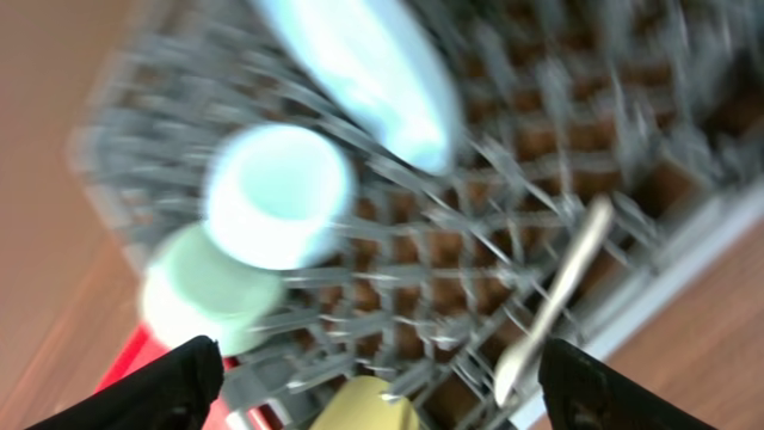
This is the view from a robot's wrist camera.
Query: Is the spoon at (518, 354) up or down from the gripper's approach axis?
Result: down
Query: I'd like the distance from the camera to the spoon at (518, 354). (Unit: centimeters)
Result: 26.4 cm
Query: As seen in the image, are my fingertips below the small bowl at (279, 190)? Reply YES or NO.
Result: YES
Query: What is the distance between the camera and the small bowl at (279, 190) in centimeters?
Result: 27.8 cm
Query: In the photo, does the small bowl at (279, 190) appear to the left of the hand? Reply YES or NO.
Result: YES
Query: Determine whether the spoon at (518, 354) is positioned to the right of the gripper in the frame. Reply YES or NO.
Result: YES
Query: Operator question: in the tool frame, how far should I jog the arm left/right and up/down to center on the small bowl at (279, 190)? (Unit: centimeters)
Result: left 7.2 cm; down 2.9 cm
